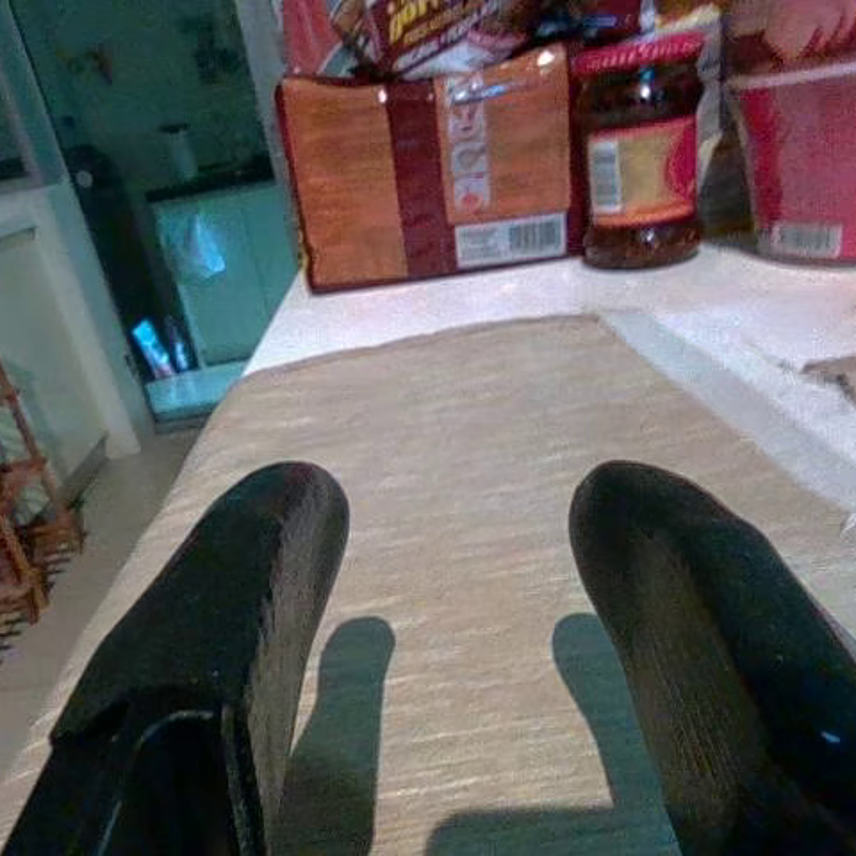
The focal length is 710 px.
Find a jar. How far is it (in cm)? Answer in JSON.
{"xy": [641, 88], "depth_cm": 34.8}
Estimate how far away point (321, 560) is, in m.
0.106
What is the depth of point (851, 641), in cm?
12.9
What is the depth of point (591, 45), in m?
0.387
